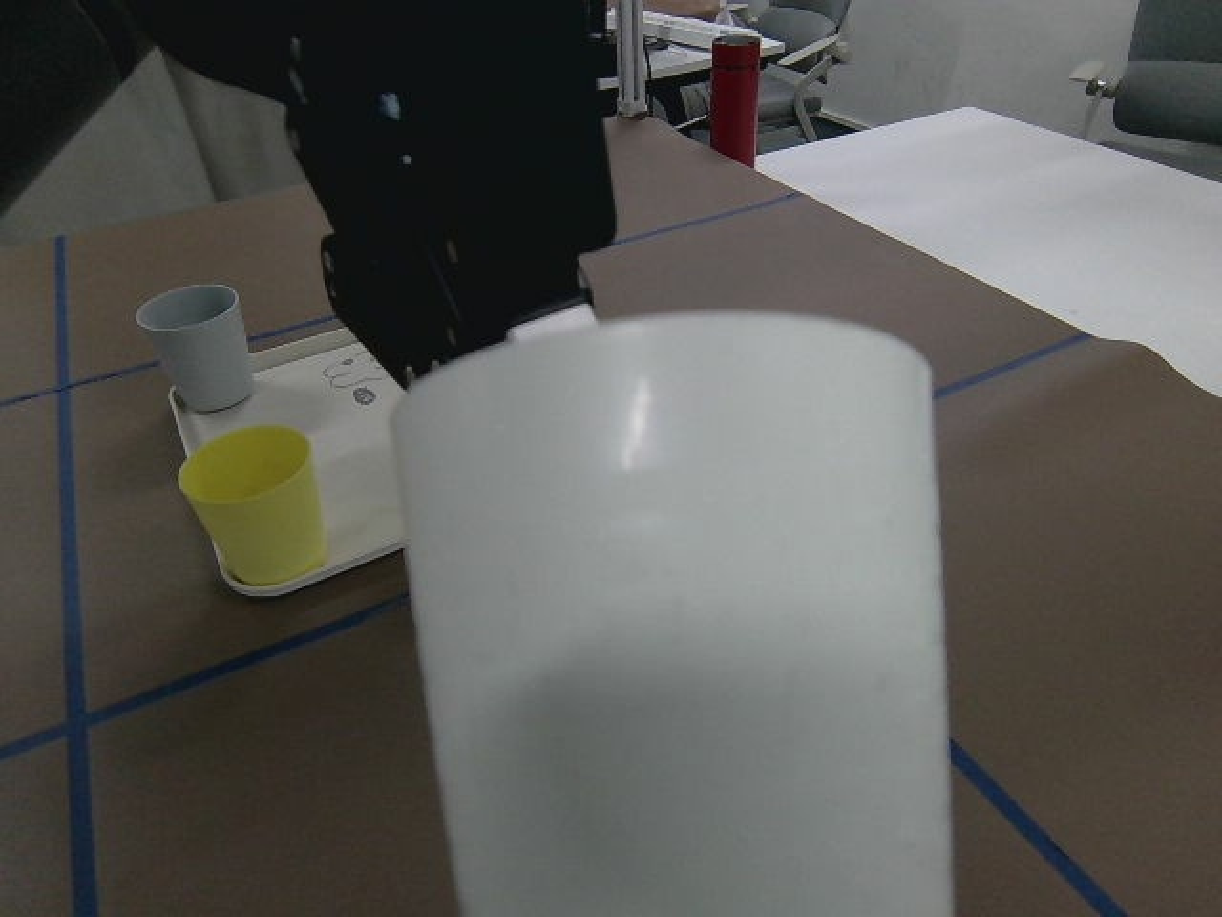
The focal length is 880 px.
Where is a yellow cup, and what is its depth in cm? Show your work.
Position in the image: (243, 520)
Edge pixels: (237, 431), (266, 583)
Size in the image = sqrt((266 - 237)**2 + (583 - 431)**2) = 155 px
True size ~ 9.7 cm
Distance = focal length * true size / size in the image = 880 * 9.7 / 155 = 55.1 cm
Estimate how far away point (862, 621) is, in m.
0.125
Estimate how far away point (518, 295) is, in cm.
17.8
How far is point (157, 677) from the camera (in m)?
0.507
